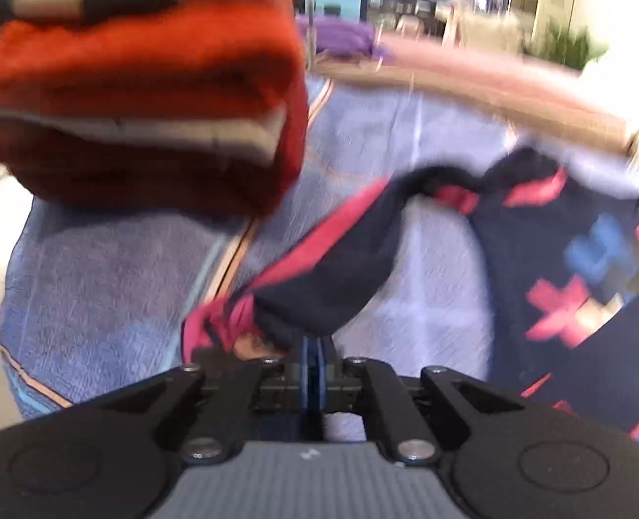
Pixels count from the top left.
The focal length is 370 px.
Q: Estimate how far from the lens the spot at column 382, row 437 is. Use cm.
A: 6.9
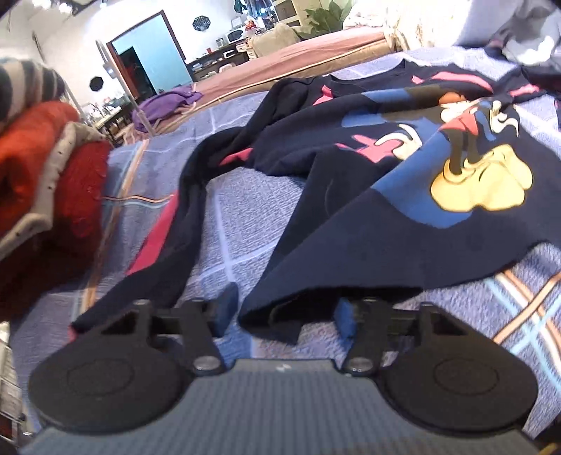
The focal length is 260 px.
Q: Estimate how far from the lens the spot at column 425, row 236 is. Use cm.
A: 14.5
